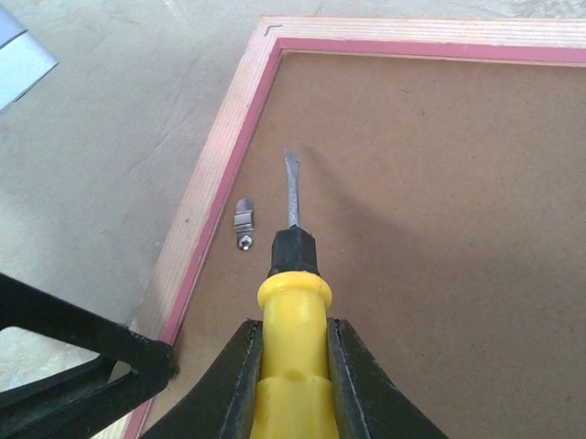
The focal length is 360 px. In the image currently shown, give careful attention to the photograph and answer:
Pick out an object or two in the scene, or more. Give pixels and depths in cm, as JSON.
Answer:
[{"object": "small metal clip", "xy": [244, 224], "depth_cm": 15.5}, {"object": "yellow-handled screwdriver", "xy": [286, 311], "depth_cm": 8.3}]

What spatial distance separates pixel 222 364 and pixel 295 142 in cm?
11.7

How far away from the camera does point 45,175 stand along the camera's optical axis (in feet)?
0.68

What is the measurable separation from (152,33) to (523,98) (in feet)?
0.71

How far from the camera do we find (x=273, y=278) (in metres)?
0.09

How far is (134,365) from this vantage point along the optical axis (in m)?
0.12

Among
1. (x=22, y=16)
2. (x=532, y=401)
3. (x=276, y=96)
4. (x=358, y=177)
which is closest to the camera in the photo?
(x=532, y=401)

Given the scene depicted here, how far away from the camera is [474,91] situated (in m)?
0.15

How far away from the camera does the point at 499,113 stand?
146mm

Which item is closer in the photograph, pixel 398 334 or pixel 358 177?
pixel 398 334

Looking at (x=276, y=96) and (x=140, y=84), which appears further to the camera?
(x=140, y=84)

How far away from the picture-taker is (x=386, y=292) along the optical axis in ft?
0.43

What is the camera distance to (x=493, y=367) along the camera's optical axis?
0.379ft

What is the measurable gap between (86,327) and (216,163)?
9.0cm

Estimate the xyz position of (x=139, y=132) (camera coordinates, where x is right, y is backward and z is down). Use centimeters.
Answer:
(-8.7, -20.2, -4.8)

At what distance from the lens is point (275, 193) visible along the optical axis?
15.7cm

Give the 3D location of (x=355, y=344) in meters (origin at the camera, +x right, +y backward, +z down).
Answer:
(0.013, -0.076, 0.027)

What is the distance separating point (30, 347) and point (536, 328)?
0.697 ft
